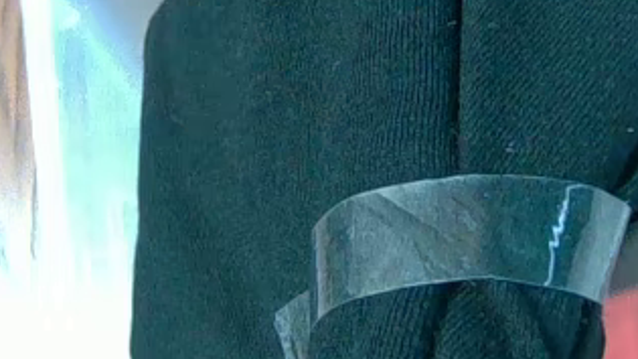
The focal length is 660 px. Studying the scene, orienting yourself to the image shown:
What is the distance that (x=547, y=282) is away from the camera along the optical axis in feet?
0.26

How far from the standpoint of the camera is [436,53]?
91mm

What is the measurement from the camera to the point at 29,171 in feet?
1.25

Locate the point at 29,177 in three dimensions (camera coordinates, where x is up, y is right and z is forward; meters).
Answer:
(0.000, -0.155, 0.381)

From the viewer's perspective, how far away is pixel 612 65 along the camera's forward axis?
8.3 cm

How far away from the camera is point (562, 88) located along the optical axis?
83 millimetres

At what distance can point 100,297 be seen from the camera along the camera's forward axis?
353mm

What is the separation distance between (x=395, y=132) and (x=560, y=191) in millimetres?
23

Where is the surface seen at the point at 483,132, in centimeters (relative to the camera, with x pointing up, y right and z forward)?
(0.6, 2.1, 8.4)

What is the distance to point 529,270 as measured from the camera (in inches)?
3.09

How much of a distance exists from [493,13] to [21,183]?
345 millimetres

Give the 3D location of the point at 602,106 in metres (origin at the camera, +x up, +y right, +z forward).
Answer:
(0.010, 0.037, 0.082)

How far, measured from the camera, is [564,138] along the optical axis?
3.20 inches

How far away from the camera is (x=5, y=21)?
1.372ft
